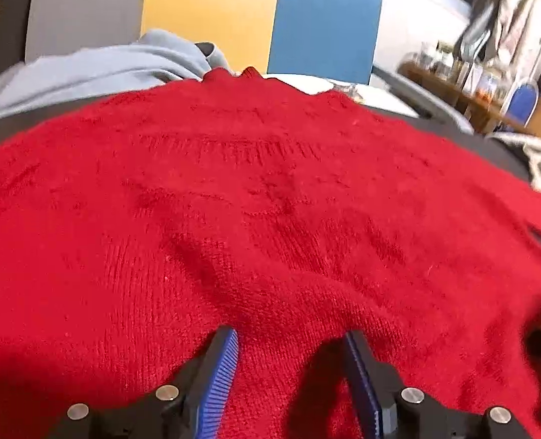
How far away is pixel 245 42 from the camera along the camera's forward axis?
0.79 meters

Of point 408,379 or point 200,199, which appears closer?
point 408,379

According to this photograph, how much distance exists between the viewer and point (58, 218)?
144mm

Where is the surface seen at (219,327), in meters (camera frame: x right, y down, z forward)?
(-0.019, 0.040, 0.109)

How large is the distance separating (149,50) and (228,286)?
704mm

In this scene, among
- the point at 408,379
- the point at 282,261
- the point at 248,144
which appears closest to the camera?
the point at 408,379

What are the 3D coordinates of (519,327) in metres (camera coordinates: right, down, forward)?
(0.155, 0.063, 0.136)

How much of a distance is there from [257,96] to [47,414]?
322 millimetres

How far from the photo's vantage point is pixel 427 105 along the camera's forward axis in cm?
76.6

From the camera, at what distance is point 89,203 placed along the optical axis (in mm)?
157

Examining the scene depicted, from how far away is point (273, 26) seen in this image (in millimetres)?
786

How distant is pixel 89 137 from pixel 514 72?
1.75 m

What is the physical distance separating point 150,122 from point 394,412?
255 mm

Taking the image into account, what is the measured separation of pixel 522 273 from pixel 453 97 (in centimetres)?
121.1

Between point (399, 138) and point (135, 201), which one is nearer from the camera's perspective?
point (135, 201)

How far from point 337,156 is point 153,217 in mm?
151

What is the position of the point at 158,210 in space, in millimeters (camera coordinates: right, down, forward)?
(-59, -6, 156)

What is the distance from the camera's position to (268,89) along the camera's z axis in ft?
1.12

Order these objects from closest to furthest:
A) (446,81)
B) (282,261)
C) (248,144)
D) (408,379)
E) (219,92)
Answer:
(408,379) < (282,261) < (248,144) < (219,92) < (446,81)

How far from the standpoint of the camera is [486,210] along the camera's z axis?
0.781 ft

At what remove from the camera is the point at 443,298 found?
0.14 m

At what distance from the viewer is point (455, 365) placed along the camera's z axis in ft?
0.37
